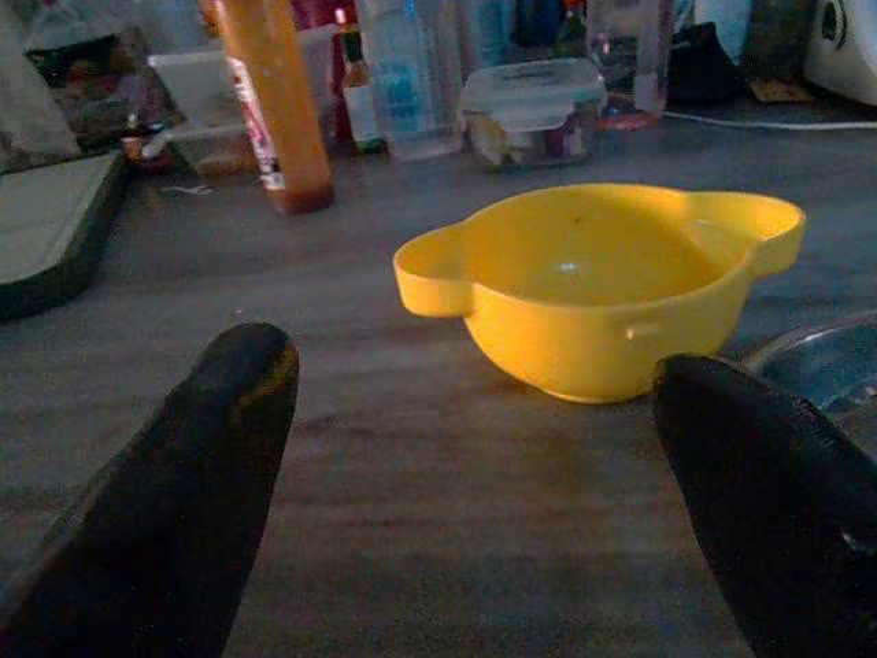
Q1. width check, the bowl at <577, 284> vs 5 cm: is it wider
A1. yes

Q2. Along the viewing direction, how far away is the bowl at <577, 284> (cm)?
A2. 24 cm

